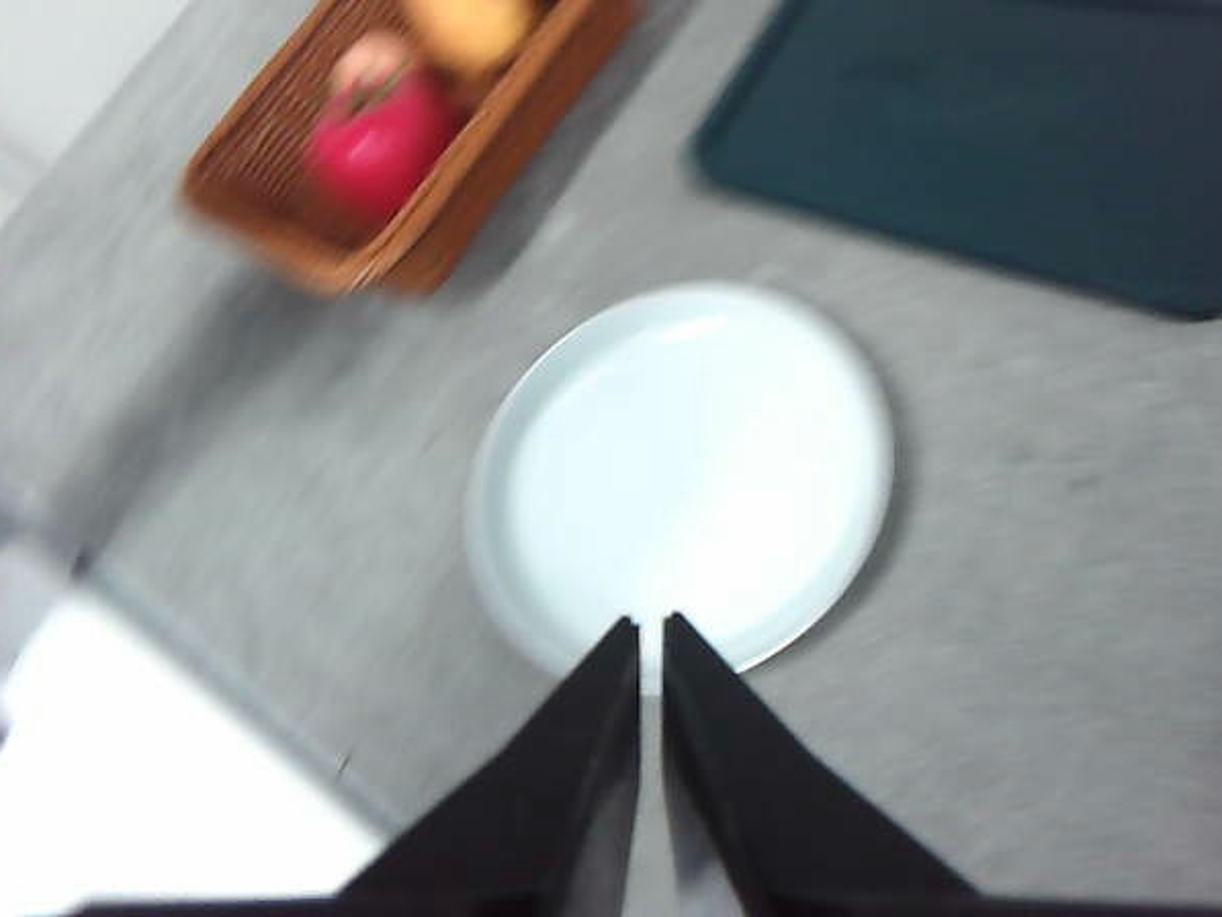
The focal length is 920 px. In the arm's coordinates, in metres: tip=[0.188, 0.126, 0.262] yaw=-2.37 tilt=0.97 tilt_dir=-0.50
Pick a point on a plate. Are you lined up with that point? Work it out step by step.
Plate: pixel (684, 471)
Where the gripper would land if lowered straight down: (921, 849)
Offset right in the picture ≈ -0.078 m
Offset up in the picture ≈ 0.152 m
Picture right, in the arm's axes = (cos(yaw), sin(yaw)) = (cos(-2.37), sin(-2.37)) = (-0.717, -0.697)
Picture up, in the arm's axes = (-sin(yaw), cos(yaw)) = (0.697, -0.717)
Move = offset right * picture right + offset up * picture up = -0.078 * (-0.717, -0.697) + 0.152 * (0.697, -0.717) = (0.162, -0.055) m
Target = tip + move = (0.188, 0.126) + (0.162, -0.055) = (0.350, 0.071) m
Distance to move = sqrt(0.162^2 + (-0.055)^2) = 0.171 m
Lined up (within 0.02 m)? 0.171 >= 0.02, so no
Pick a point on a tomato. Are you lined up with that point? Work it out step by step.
Tomato: pixel (381, 138)
Where the gripper would land if lowered straight down: (921, 849)
Offset right in the picture ≈ -0.221 m
Offset up in the picture ≈ 0.348 m
Picture right, in the arm's axes = (cos(yaw), sin(yaw)) = (cos(-2.37), sin(-2.37)) = (-0.717, -0.697)
Picture up, in the arm's axes = (-sin(yaw), cos(yaw)) = (0.697, -0.717)
Move = offset right * picture right + offset up * picture up = -0.221 * (-0.717, -0.697) + 0.348 * (0.697, -0.717) = (0.401, -0.095) m
Target = tip + move = (0.188, 0.126) + (0.401, -0.095) = (0.589, 0.031) m
Distance to move = sqrt(0.401^2 + (-0.095)^2) = 0.412 m
Lined up (within 0.02 m)? 0.412 >= 0.02, so no
